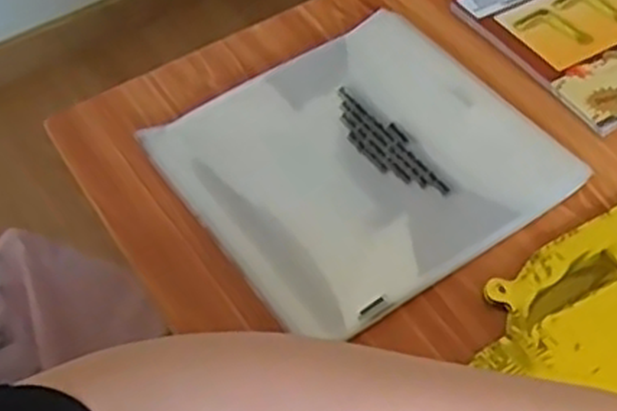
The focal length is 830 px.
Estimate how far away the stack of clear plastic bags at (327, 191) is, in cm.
51.6
